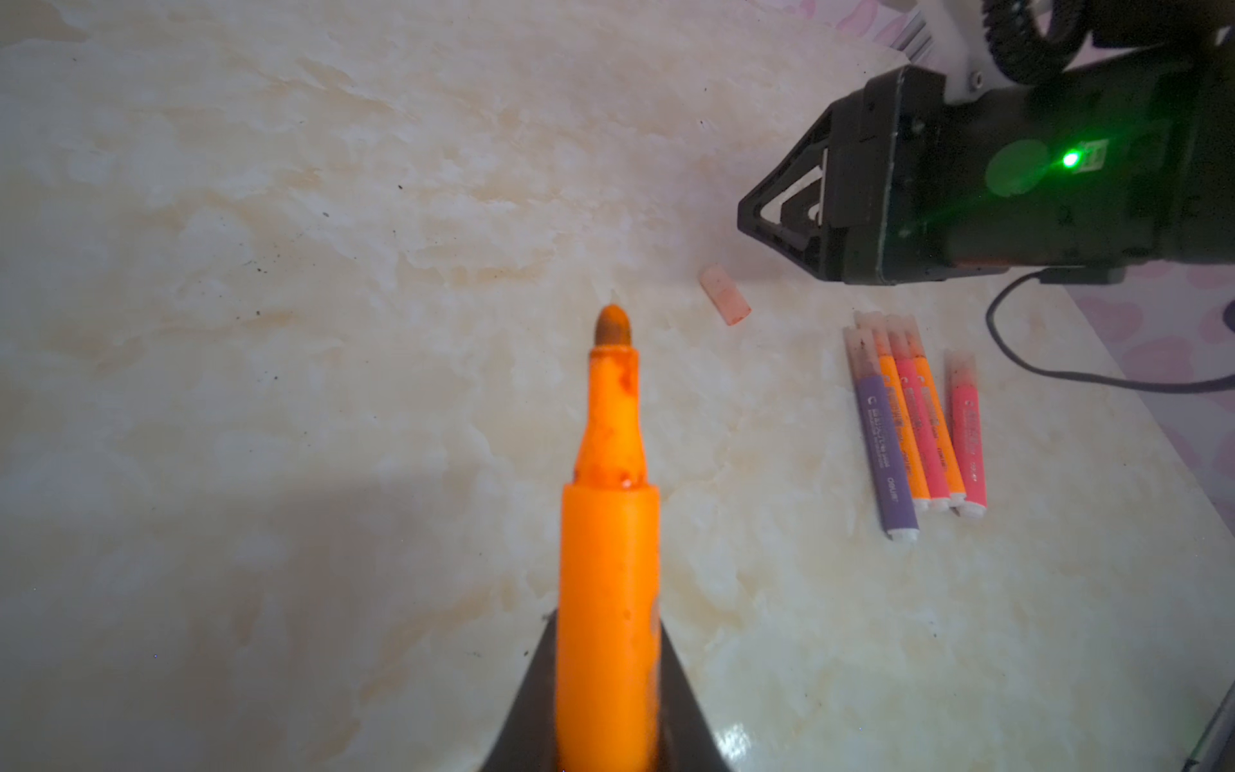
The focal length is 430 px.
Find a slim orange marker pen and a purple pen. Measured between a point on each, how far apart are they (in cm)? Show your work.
Slim orange marker pen: pixel (872, 323), depth ≈ 31.7 cm
Purple pen: pixel (885, 457), depth ≈ 26.5 cm
Gap in the image plane ≈ 8.7 cm
Depth gap = 31.7 - 26.5 = 5.2 cm
Straight-line distance = √(gap in the image plane² + depth gap²) = √(8.7² + 5.2²) = 10.1 cm
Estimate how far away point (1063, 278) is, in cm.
14.0
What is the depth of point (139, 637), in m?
0.130
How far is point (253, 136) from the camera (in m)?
0.206
